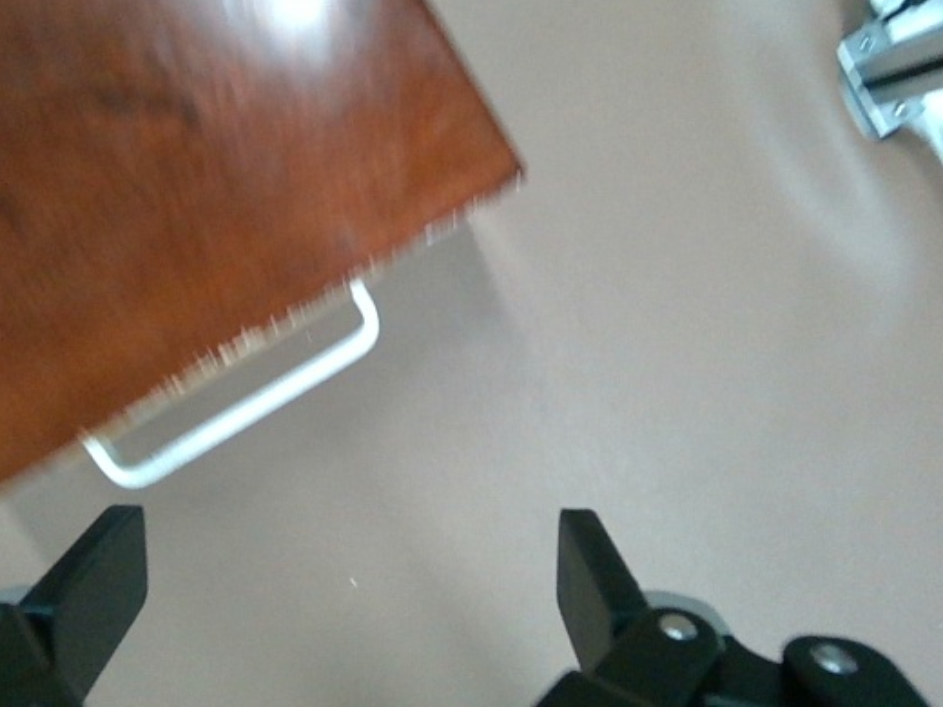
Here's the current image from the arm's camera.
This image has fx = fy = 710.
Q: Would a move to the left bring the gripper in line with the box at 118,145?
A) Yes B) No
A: A
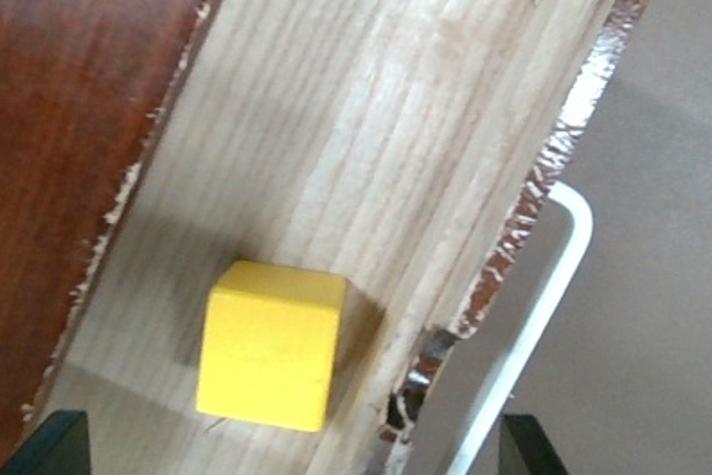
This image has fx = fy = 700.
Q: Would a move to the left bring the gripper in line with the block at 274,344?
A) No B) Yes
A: B
